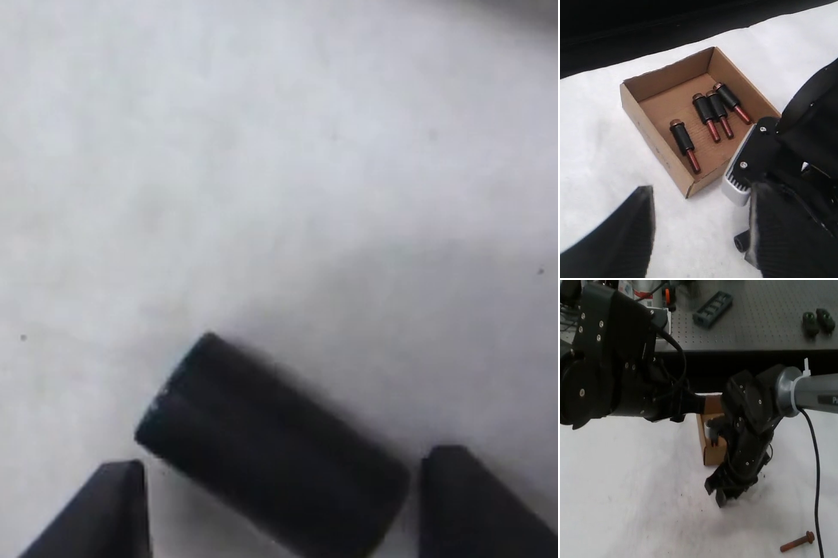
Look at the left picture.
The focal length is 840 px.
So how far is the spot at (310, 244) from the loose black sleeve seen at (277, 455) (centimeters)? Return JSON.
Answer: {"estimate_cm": 2.9}
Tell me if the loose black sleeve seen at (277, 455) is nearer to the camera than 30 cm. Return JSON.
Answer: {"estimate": true}
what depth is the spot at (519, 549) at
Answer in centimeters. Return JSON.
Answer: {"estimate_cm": 8.9}
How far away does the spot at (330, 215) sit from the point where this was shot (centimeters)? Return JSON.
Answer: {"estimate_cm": 11.6}
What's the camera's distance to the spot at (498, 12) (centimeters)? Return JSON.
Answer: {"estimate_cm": 10.6}
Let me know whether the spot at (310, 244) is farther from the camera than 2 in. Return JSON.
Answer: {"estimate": true}
